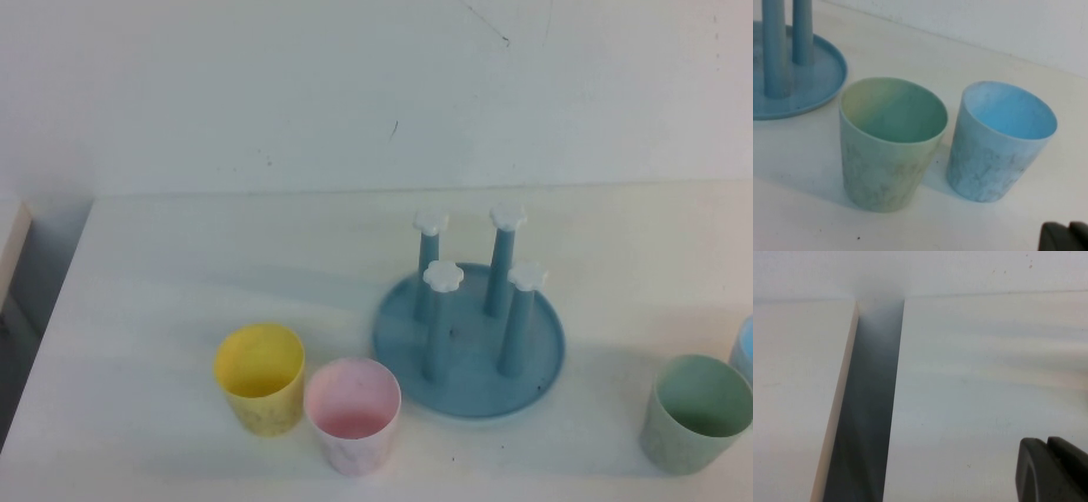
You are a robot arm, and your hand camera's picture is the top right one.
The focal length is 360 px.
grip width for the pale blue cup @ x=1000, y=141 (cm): 6.8
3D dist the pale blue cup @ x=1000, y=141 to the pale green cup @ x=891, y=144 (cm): 8.4
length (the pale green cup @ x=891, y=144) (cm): 10.6
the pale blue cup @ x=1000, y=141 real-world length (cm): 10.4
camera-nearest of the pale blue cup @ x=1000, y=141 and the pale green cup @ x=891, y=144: pale green cup
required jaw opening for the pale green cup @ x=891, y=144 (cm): 6.7
